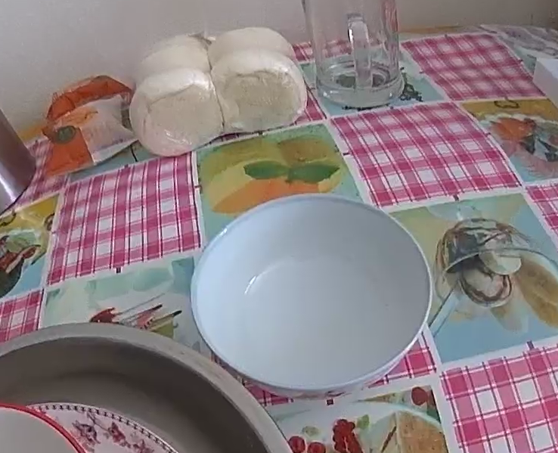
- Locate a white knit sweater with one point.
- no white knit sweater in view
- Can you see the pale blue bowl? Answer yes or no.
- yes
